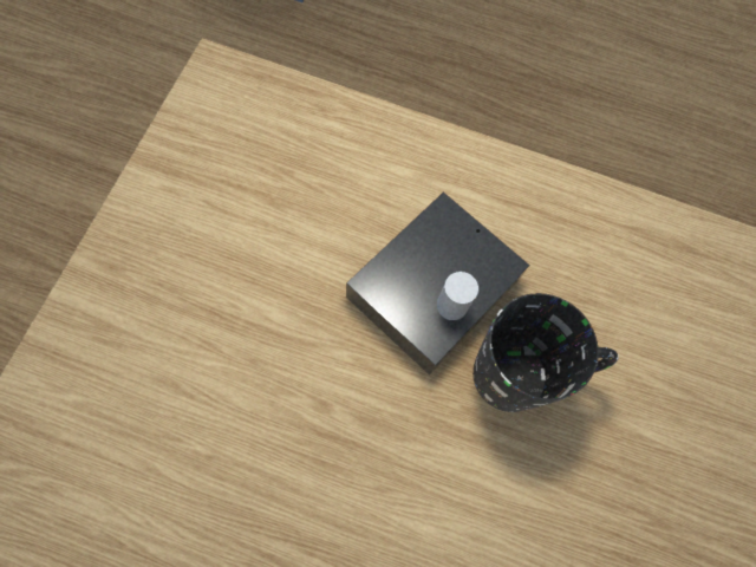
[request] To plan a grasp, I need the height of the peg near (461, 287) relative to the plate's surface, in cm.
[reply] ~5.0 centimeters
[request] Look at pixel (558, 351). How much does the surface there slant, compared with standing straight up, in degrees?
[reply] ~5°
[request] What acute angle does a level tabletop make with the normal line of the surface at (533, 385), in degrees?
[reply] ~90°
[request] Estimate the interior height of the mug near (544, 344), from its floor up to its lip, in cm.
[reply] ~11.4 centimeters
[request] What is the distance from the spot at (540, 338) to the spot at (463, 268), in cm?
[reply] ~10.1 centimeters
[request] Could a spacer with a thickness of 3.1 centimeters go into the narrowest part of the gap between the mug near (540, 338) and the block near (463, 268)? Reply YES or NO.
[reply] NO
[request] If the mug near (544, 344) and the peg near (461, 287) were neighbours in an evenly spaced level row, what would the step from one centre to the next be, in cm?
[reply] ~8.6 centimeters
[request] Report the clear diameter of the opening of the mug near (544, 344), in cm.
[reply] ~9.0 centimeters
